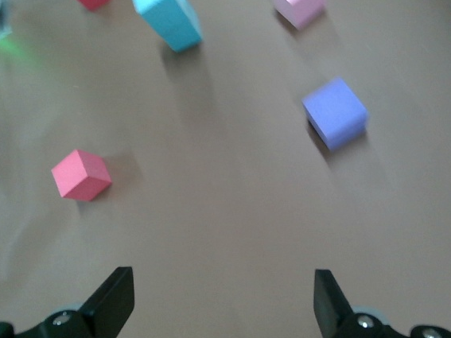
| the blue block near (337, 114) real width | 6.5 cm. |
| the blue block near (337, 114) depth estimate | 39.5 cm. |
